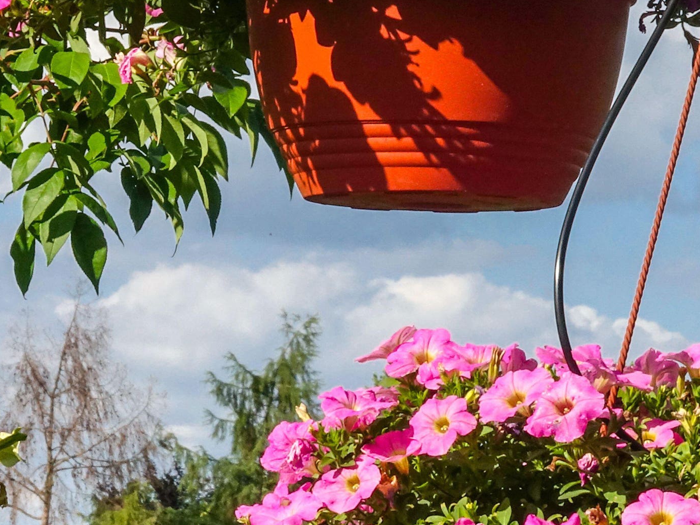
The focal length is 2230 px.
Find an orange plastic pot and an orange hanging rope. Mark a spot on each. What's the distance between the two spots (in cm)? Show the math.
Orange plastic pot: pixel (435, 78), depth ≈ 154.6 cm
Orange hanging rope: pixel (684, 111), depth ≈ 139.1 cm
Gap across the image ≈ 17.4 cm
Depth gap = 154.6 − 139.1 = 15.5 cm
Distance = √(gap across the image² + depth gap²) = √(17.4² + 15.5²) = 23.3 cm
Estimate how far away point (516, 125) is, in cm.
156.5
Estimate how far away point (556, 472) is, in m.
1.377
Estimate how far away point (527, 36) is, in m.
1.556
